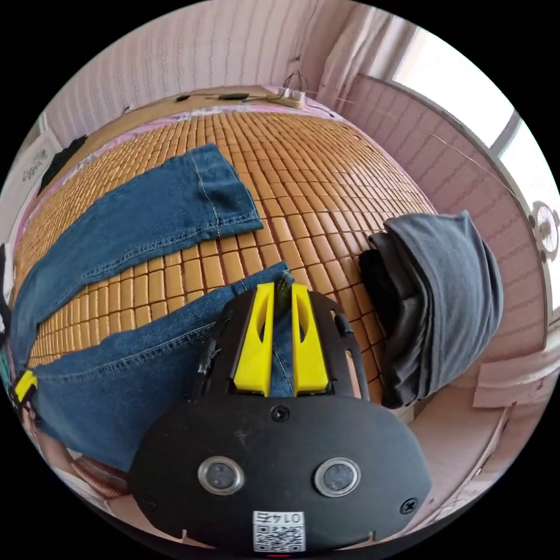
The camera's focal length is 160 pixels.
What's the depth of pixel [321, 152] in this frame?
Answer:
Depth: 31 cm.
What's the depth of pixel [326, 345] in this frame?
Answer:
Depth: 7 cm.
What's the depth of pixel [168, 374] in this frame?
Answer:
Depth: 13 cm.
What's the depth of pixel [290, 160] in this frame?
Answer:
Depth: 28 cm.
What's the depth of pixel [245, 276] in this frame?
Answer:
Depth: 18 cm.
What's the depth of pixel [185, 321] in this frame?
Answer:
Depth: 15 cm.
